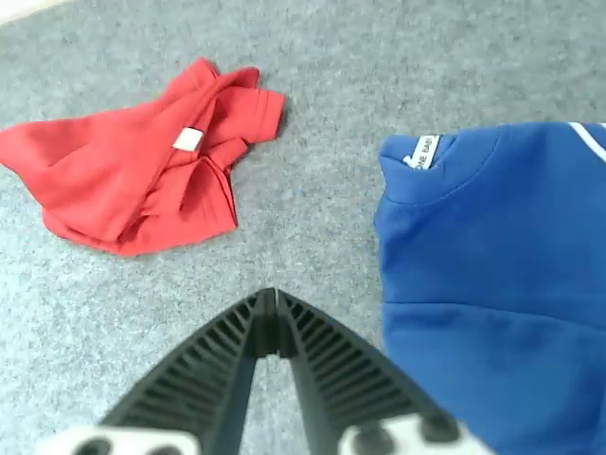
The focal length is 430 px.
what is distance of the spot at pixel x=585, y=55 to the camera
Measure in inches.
10.0in

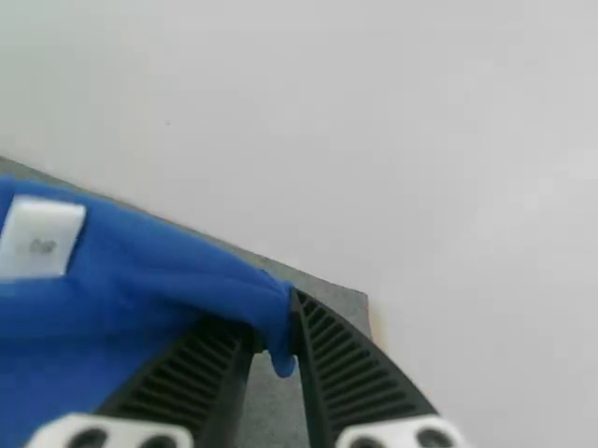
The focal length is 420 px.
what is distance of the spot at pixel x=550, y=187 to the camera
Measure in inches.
19.8in

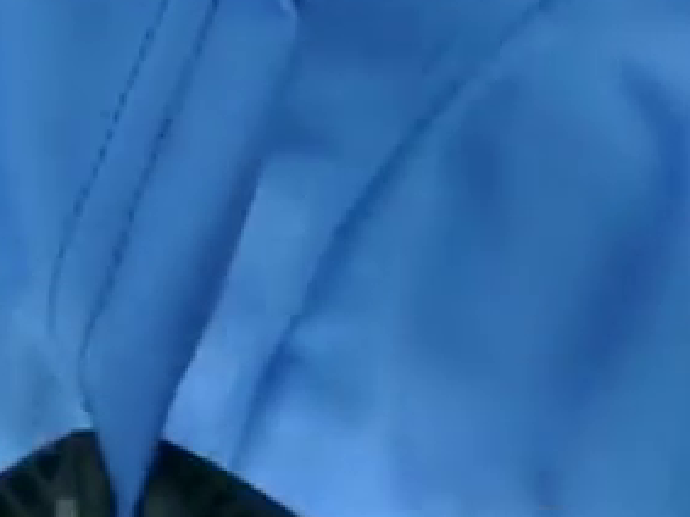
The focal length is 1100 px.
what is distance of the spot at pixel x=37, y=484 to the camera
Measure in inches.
4.7in

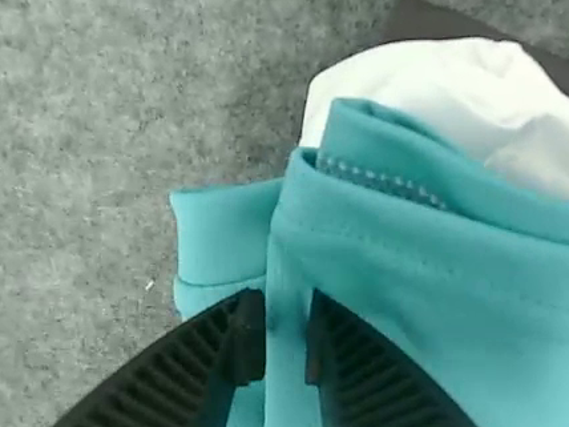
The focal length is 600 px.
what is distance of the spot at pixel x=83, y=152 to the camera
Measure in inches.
6.5in

